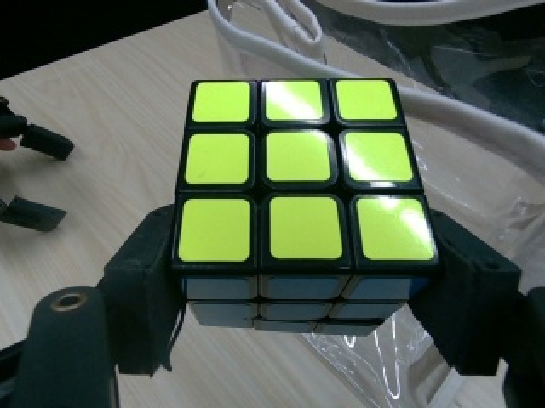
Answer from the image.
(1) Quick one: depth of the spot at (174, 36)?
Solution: 51.9 cm.
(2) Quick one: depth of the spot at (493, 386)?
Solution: 24.7 cm.
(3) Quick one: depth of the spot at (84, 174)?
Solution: 34.6 cm.
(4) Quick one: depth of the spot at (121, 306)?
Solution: 6.7 cm.
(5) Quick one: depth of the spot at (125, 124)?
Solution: 39.3 cm.
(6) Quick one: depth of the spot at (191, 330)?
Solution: 25.8 cm.
